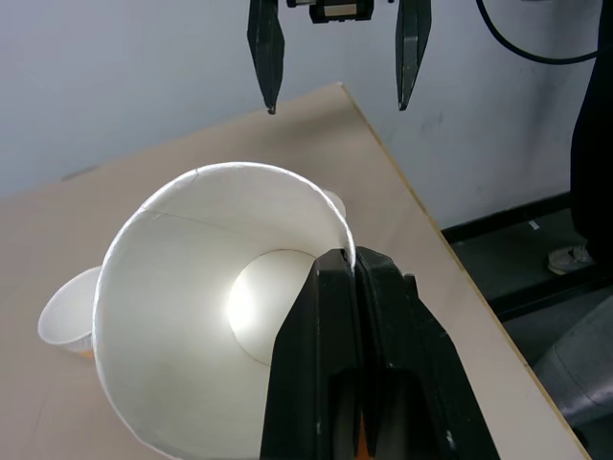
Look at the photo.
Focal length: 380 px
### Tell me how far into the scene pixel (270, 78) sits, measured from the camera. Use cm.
18.6 cm.

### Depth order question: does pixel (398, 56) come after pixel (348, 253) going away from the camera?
Yes.

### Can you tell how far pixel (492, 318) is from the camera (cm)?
29.1 cm.

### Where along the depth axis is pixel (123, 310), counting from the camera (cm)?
9.7 cm.

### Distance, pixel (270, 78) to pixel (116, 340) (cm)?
14.2 cm.

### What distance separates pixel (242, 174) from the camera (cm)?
9.3 cm.

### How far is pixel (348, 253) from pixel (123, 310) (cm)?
6.0 cm.

